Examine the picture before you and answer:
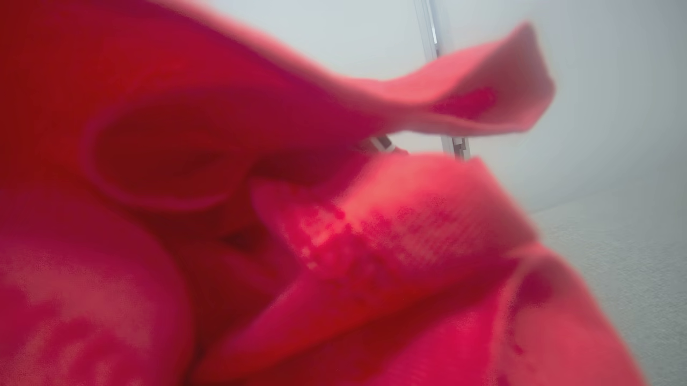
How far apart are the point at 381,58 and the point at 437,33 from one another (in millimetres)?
161

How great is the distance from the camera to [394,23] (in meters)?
0.674

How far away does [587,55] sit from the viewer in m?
0.690

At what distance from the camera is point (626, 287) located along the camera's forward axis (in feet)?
0.842

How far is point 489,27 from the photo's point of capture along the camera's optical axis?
68.4 cm

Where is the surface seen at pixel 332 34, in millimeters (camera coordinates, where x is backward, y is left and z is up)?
(-666, 19, 401)

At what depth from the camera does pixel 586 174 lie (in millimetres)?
787

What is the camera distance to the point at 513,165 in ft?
2.567

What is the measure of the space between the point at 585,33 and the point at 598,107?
208mm

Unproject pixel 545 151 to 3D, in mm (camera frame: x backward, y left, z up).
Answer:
(-771, -610, 119)

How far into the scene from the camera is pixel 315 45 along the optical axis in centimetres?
67.0

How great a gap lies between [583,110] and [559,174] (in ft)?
0.627

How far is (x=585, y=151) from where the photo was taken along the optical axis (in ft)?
2.519

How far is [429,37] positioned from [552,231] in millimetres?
564

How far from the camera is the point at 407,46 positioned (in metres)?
0.692

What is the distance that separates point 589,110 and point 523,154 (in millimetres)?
217

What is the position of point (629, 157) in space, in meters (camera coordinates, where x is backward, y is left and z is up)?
(-0.768, -0.888, 0.107)
